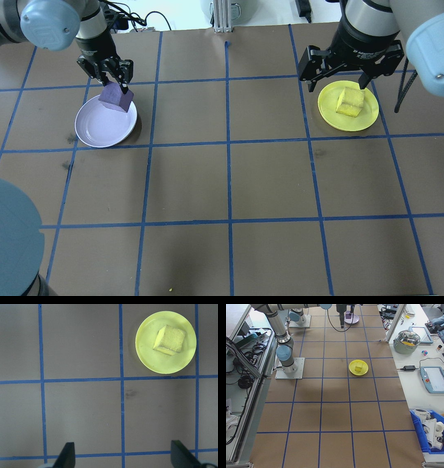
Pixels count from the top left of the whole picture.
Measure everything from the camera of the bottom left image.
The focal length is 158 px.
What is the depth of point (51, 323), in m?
0.469
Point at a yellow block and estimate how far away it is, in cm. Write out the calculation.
Position in the image: (169, 339)
Opposite edges: (165, 354), (174, 327)
Apparent size = sqrt((174 - 165)**2 + (354 - 327)**2) = 28 px
Physical size ~ 7.7 cm
Depth = focal length * physical size / apparent size = 158 * 7.7 / 28 = 43.5 cm
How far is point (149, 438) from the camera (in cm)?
50.0
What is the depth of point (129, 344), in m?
0.481
